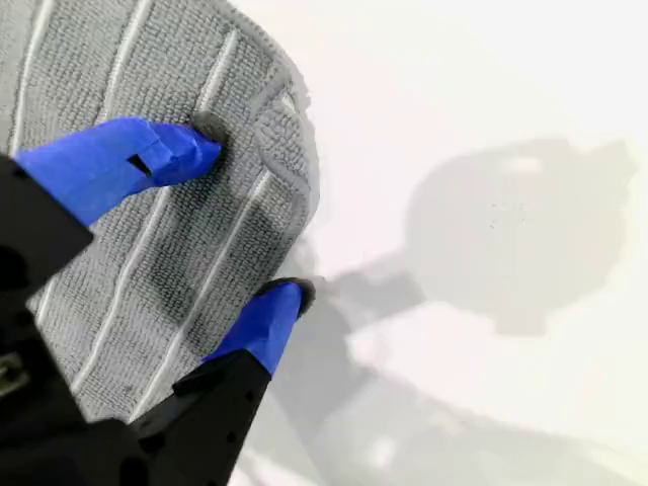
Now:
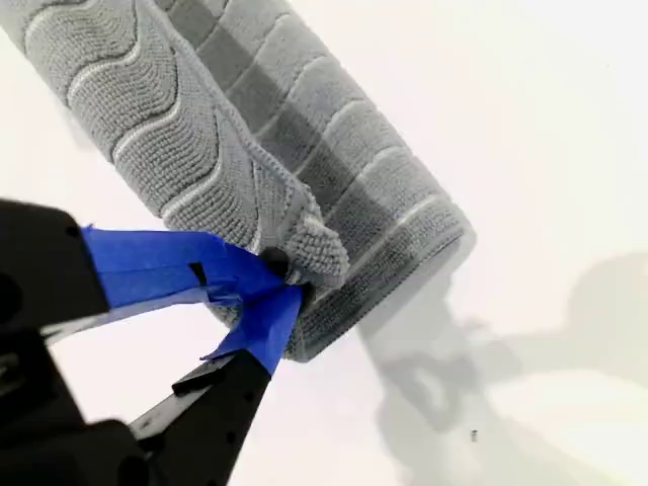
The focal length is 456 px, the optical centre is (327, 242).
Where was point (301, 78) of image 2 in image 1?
hidden
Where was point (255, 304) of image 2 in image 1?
moved
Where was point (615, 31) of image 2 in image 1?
out of view
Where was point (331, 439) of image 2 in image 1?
out of view
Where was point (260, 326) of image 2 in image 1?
on the gripper
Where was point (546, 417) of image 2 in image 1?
out of view
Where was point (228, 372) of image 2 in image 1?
on the gripper
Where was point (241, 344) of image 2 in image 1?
on the gripper
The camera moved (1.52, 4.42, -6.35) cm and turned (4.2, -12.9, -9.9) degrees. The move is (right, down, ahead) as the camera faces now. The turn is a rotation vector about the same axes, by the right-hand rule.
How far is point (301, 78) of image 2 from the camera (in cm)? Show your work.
Same point in image 1: hidden, so can't triangulate
Depth ~ 17.9 cm
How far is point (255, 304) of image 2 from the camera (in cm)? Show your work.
Same point in image 1: it moved, so can't triangulate
Depth ~ 12.6 cm
